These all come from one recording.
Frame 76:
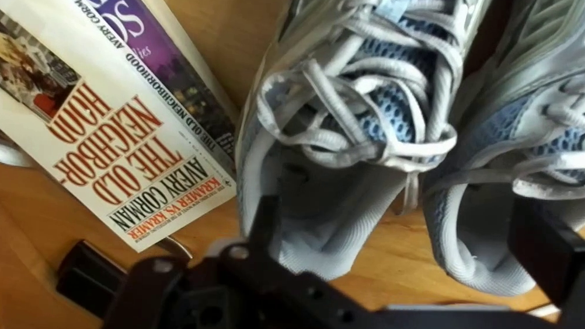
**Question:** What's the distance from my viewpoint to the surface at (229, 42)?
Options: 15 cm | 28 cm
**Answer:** 28 cm

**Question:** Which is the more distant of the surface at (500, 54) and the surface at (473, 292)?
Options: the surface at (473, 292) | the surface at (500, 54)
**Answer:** the surface at (473, 292)

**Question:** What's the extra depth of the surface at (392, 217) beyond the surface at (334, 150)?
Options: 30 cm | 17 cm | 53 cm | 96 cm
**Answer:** 17 cm

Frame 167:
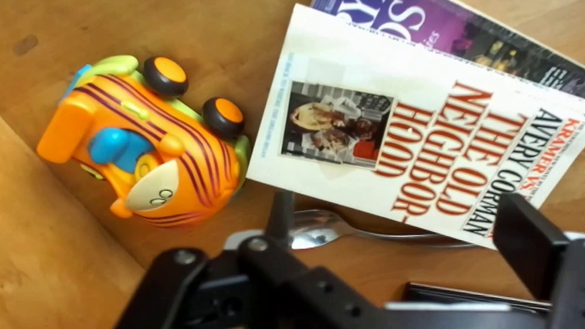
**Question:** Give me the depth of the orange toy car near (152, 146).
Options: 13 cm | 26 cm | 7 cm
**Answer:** 26 cm

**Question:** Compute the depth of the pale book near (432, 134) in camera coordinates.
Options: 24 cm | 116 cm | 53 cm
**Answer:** 24 cm

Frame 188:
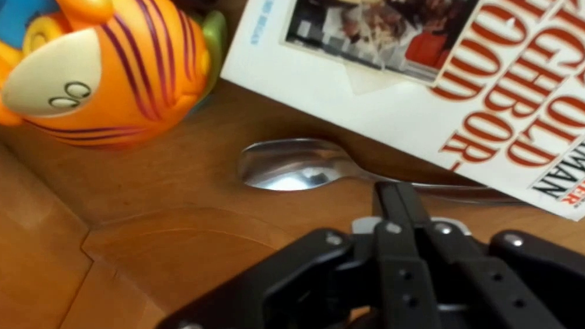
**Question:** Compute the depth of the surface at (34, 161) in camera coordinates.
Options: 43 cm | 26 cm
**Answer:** 26 cm

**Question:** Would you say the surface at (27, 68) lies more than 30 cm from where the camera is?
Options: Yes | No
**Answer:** No

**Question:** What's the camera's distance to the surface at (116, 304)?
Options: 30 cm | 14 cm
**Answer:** 30 cm

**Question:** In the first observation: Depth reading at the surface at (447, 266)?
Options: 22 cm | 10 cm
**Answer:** 22 cm

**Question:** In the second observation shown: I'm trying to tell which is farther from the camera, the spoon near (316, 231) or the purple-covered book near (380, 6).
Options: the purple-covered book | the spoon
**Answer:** the spoon

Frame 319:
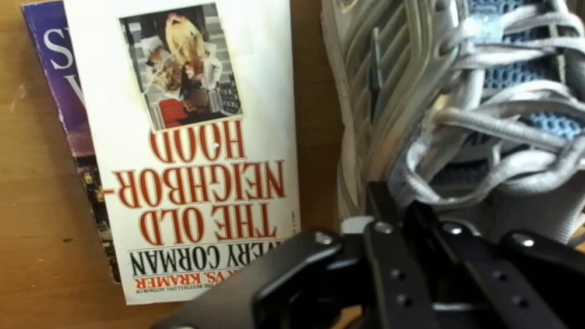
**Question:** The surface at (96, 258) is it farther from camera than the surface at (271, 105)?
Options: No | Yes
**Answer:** Yes

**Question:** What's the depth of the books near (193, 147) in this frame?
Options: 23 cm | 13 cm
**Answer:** 23 cm

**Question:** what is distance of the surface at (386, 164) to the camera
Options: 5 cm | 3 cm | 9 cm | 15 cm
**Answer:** 15 cm

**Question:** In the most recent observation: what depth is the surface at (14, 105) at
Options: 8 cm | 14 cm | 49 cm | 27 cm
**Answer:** 27 cm

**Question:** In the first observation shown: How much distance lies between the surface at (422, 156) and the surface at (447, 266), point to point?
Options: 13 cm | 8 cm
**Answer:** 8 cm

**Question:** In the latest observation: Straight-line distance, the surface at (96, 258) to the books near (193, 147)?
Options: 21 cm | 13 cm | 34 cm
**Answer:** 13 cm

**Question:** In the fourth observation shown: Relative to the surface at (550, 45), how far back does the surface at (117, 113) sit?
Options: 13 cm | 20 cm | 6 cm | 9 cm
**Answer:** 9 cm

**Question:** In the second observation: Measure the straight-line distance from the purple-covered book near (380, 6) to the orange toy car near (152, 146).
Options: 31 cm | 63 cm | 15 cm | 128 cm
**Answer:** 15 cm

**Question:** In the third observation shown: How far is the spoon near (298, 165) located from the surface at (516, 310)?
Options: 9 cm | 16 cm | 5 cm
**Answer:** 16 cm

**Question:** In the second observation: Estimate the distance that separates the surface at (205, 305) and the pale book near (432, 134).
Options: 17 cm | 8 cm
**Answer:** 17 cm

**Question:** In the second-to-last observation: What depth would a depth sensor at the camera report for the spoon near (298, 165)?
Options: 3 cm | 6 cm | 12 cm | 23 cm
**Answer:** 23 cm

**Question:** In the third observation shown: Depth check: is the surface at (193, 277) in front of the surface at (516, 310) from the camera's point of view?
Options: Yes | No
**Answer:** No

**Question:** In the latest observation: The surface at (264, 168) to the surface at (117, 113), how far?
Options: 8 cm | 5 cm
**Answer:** 8 cm

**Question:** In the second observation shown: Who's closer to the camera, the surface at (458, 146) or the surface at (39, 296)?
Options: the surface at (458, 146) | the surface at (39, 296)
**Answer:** the surface at (458, 146)

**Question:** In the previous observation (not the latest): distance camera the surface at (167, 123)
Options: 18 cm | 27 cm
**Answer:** 18 cm

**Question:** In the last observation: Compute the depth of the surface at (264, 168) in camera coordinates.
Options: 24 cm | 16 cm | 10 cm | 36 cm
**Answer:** 24 cm

